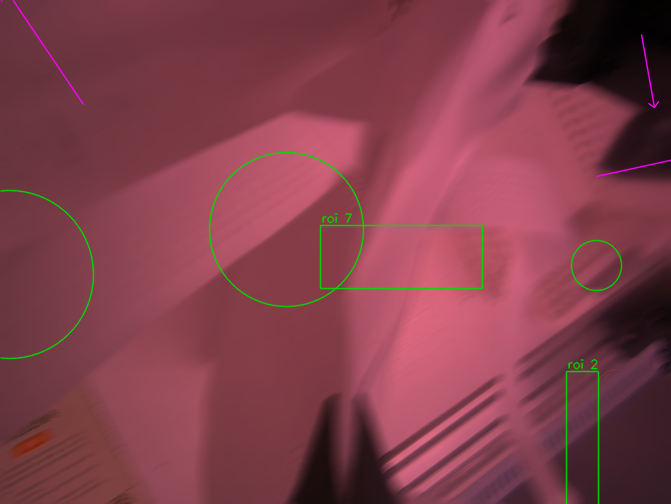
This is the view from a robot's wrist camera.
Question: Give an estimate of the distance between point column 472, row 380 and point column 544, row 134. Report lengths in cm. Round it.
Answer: 32 centimeters

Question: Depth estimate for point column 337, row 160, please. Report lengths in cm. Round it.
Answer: 7 centimeters

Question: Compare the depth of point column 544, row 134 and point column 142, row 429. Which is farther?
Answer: point column 544, row 134

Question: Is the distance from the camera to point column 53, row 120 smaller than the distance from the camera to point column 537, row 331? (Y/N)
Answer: Y

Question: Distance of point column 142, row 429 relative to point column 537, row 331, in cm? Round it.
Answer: 48 centimeters

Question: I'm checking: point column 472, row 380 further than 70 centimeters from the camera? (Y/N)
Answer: N

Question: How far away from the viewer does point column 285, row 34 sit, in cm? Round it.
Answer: 32 centimeters

